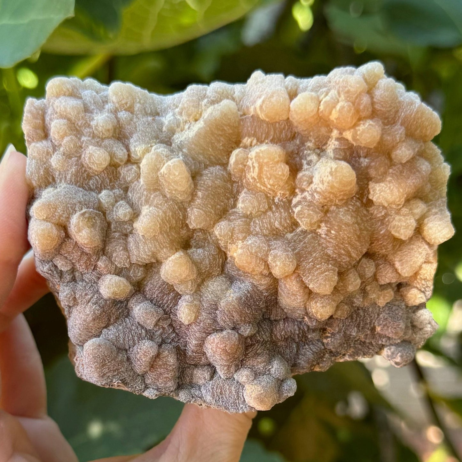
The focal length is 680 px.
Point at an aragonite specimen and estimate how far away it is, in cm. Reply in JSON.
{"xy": [236, 230], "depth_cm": 16.1}
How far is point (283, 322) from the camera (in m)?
0.169
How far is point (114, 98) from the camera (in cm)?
16.9
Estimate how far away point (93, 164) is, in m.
0.162
